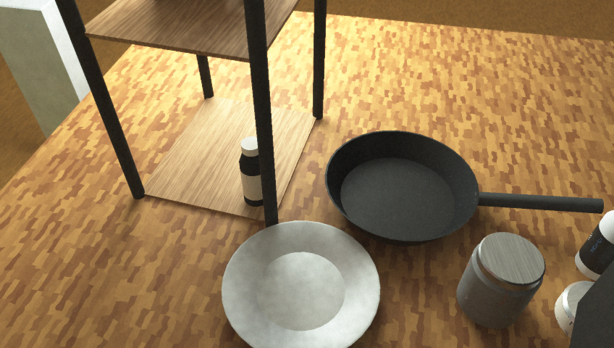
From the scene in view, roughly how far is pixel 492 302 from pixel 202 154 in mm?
525

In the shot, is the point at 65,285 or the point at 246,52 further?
the point at 65,285

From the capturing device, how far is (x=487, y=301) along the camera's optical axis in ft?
1.842

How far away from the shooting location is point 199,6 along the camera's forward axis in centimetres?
60.1

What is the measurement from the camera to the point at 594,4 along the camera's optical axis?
284.3 centimetres

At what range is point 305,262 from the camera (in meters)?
0.667

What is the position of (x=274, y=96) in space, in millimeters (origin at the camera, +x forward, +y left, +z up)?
(955, 68, 160)

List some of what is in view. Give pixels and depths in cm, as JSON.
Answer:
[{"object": "jar", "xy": [500, 280], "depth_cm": 53.1}, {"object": "pan", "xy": [418, 188], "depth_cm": 76.9}]

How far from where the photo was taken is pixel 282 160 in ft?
2.670

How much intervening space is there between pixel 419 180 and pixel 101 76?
51.2cm

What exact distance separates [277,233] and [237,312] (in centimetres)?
13.7

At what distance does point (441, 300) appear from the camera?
0.629m

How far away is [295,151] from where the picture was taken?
831 mm

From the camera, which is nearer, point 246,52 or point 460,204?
point 246,52

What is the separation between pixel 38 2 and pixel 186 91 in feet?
2.546

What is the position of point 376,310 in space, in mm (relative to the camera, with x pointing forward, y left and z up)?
(596, -89, -177)

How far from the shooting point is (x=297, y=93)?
96.3cm

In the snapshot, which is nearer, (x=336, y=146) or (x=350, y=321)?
(x=350, y=321)
